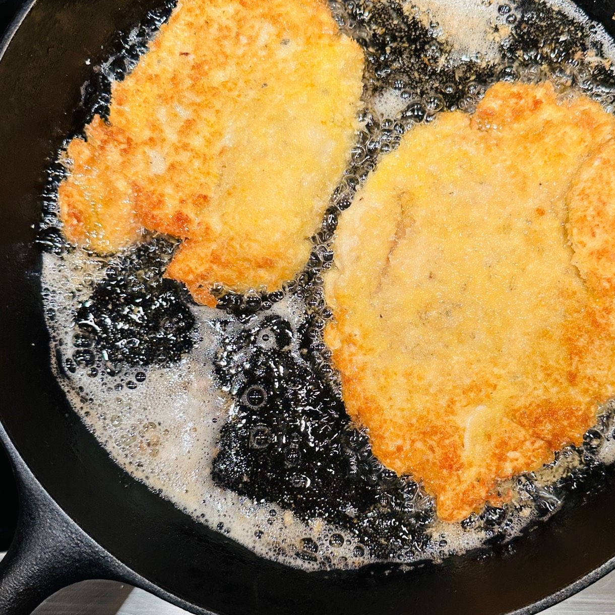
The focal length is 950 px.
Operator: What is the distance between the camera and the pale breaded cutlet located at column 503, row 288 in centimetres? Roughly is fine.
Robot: 36 centimeters.
